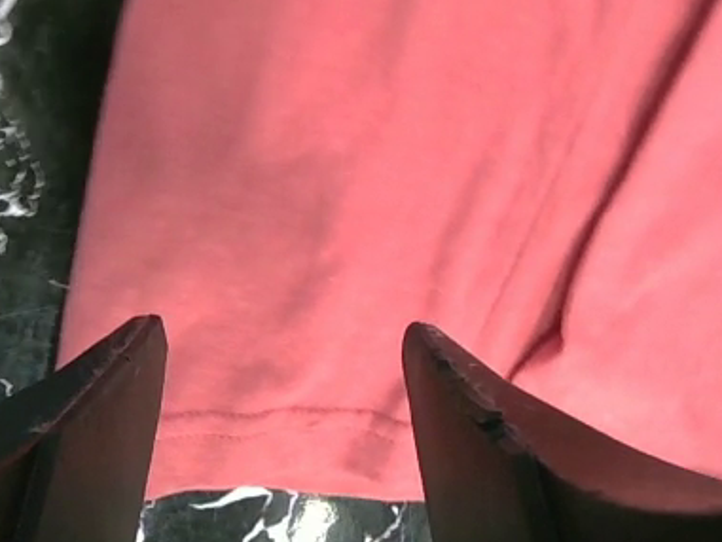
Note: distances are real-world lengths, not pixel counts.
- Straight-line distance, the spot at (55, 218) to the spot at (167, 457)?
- 7.3 cm.
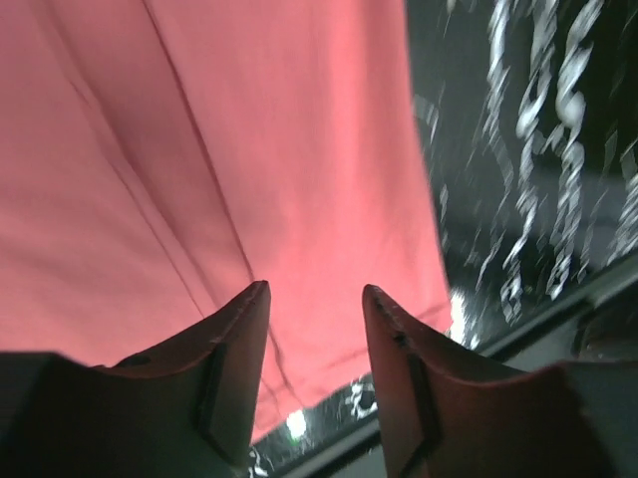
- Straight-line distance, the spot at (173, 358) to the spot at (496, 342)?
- 32.8 cm.
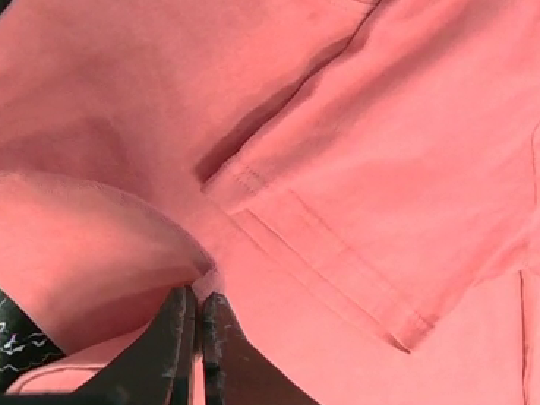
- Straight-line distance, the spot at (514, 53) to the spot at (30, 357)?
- 26.6 cm.
